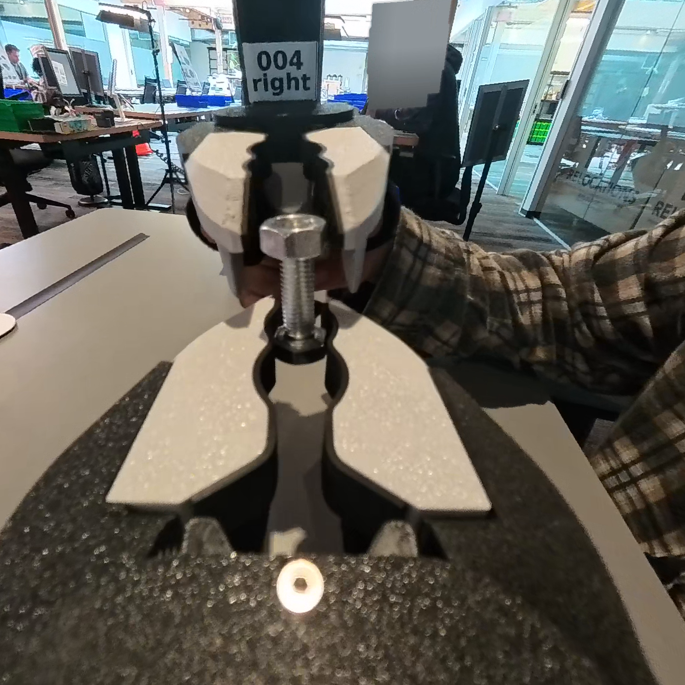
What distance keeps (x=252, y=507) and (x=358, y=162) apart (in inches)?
4.14

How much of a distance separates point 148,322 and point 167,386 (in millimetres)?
379

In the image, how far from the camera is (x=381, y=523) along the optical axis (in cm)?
7.0

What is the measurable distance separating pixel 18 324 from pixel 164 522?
46.5 cm

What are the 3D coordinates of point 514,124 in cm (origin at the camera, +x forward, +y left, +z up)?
(166.6, -73.1, 94.9)

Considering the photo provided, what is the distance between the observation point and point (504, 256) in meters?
0.347

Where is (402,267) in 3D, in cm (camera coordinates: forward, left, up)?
(26.8, -4.1, 5.4)

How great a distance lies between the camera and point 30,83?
131.04 inches

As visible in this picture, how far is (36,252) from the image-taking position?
20.99 inches

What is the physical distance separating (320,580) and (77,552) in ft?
0.121

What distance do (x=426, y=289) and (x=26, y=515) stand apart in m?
0.261

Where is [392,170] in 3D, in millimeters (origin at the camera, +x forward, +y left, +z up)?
(1934, -250, 896)

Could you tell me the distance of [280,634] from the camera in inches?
1.80

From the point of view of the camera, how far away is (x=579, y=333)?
332mm

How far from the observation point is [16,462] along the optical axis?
248mm

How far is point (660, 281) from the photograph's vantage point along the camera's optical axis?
0.994 feet

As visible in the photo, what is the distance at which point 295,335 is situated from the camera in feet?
0.366

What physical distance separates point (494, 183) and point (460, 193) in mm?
3362
